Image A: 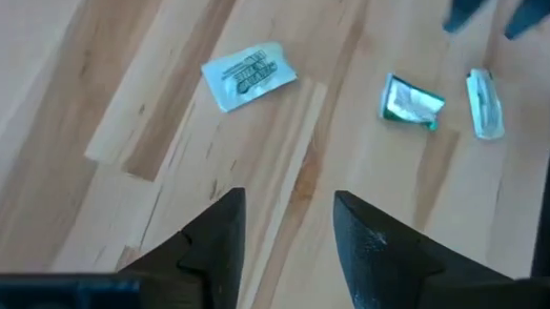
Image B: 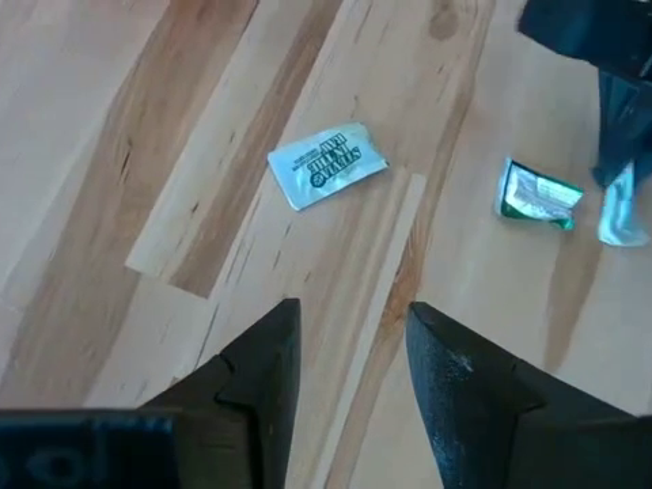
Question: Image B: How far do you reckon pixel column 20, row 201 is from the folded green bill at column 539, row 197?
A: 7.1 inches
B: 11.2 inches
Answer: B

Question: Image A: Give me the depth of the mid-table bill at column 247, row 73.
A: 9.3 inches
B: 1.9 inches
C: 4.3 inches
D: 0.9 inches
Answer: A

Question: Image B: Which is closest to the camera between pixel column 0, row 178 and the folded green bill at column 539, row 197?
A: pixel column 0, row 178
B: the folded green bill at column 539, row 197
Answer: A

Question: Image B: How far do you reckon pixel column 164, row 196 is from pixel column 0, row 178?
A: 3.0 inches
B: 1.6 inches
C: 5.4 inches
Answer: A

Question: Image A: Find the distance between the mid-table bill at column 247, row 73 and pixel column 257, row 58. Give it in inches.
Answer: 0.5 inches

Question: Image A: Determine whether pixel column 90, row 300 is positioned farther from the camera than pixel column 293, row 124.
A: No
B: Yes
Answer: A

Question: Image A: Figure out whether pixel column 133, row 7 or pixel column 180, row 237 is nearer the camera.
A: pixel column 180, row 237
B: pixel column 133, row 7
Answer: A

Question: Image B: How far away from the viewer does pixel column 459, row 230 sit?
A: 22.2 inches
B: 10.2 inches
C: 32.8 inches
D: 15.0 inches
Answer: B

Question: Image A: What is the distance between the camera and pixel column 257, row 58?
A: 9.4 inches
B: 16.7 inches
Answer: A

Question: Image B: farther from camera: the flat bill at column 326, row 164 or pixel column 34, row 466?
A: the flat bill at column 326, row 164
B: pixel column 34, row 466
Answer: A

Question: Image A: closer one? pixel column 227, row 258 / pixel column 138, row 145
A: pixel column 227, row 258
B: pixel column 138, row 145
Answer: A

